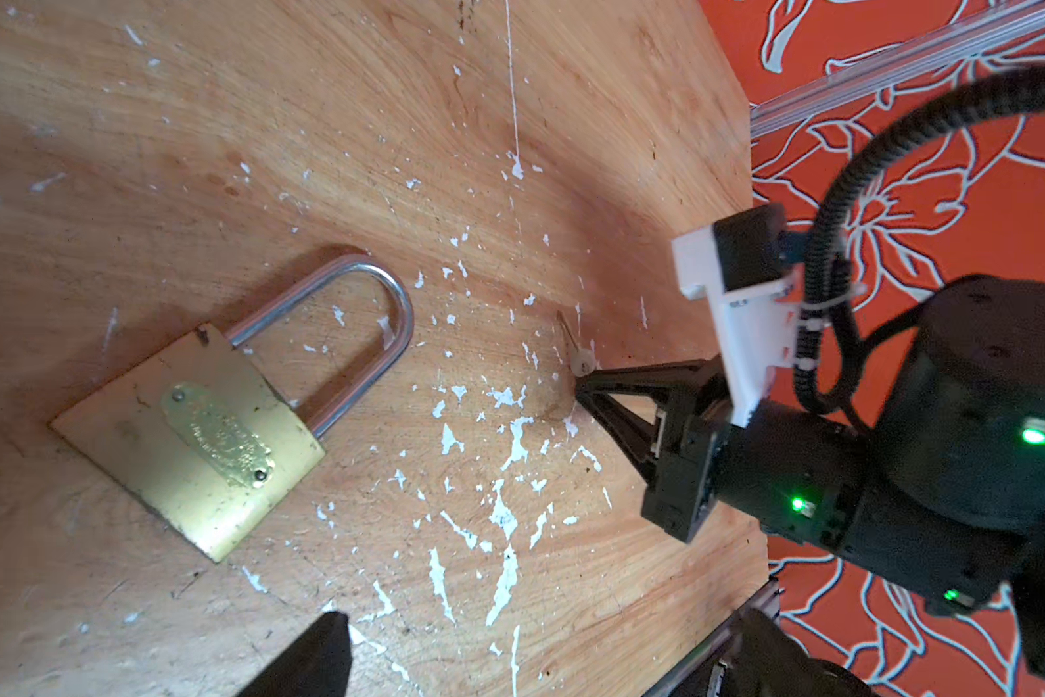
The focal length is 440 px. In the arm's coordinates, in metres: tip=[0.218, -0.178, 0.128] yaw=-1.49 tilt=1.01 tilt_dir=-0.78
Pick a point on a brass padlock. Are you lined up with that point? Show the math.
Brass padlock: pixel (199, 444)
Going straight down, the gripper lands at: (298, 550)
Gap right in the image ≈ -0.037 m
Gap up in the image ≈ 0.038 m
Image right, in the arm's axes = (cos(yaw), sin(yaw)) = (cos(-1.49), sin(-1.49)) = (0.081, -0.997)
Image up, in the arm's axes = (-sin(yaw), cos(yaw)) = (0.997, 0.081)
Move = gap right * image right + gap up * image up = -0.037 * (0.081, -0.997) + 0.038 * (0.997, 0.081) = (0.035, 0.040) m
New position = tip + move = (0.218, -0.178) + (0.035, 0.040) = (0.253, -0.138) m
Length of the move = sqrt(0.035^2 + 0.040^2) = 0.053 m
Lined up (within 0.02 m)? 0.053 >= 0.02, so no
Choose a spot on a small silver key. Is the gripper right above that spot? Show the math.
Small silver key: pixel (570, 342)
Going straight down, the gripper lands at: (298, 550)
Gap right in the image ≈ 0.173 m
Gap up in the image ≈ 0.100 m
Image right, in the arm's axes = (cos(yaw), sin(yaw)) = (cos(-1.49), sin(-1.49)) = (0.081, -0.997)
Image up, in the arm's axes = (-sin(yaw), cos(yaw)) = (0.997, 0.081)
Move = gap right * image right + gap up * image up = 0.173 * (0.081, -0.997) + 0.100 * (0.997, 0.081) = (0.114, -0.164) m
New position = tip + move = (0.218, -0.178) + (0.114, -0.164) = (0.332, -0.342) m
Length of the move = sqrt(0.114^2 + (-0.164)^2) = 0.200 m
Lined up (within 0.02 m)? 0.200 >= 0.02, so no
